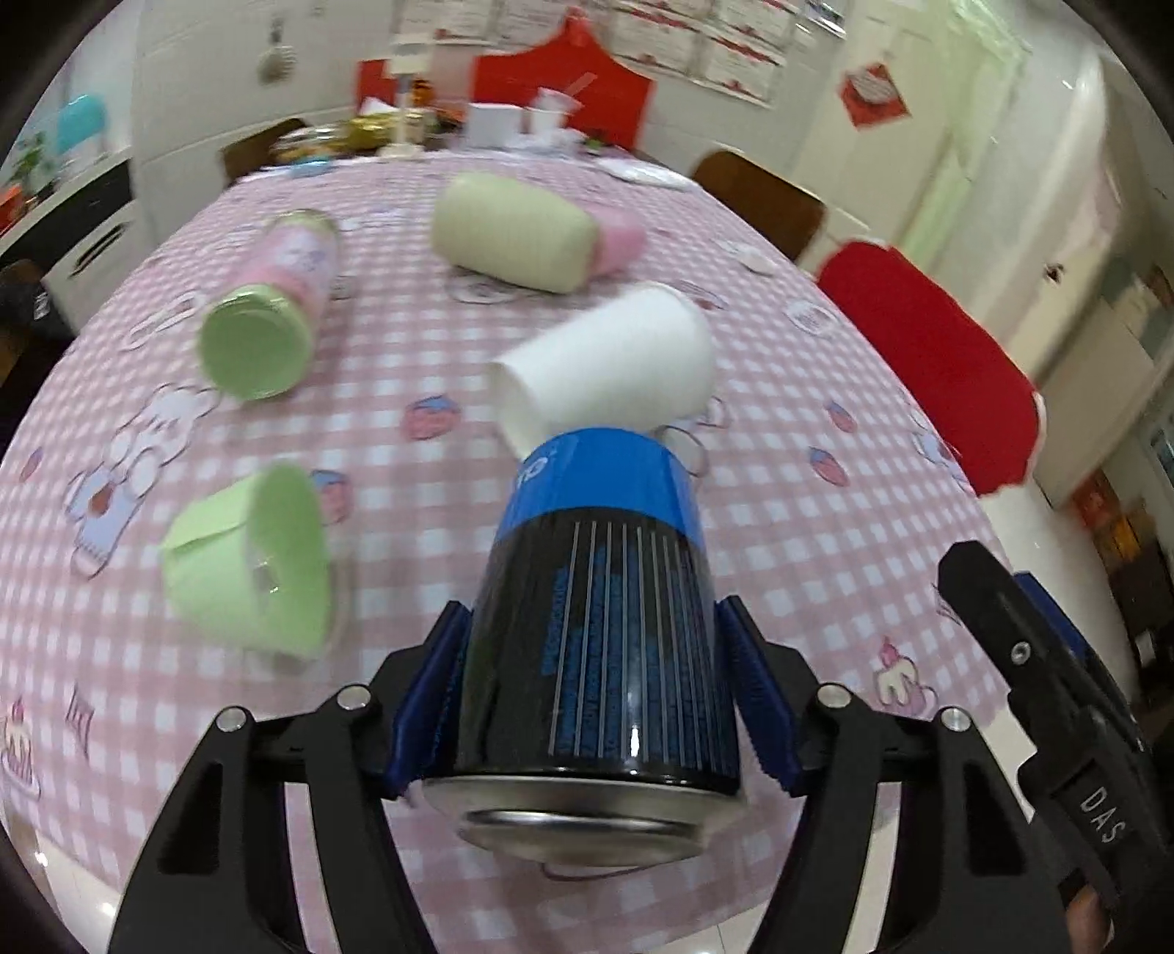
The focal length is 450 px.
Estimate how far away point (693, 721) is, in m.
0.075
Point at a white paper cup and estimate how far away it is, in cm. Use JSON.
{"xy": [610, 368], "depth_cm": 17.9}
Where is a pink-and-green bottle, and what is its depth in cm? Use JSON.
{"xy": [271, 323], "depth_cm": 16.6}
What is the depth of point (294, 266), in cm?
18.0
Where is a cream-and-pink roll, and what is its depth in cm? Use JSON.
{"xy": [521, 234], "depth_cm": 26.0}
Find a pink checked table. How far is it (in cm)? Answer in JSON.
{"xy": [808, 528], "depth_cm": 22.3}
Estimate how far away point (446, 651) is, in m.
0.094
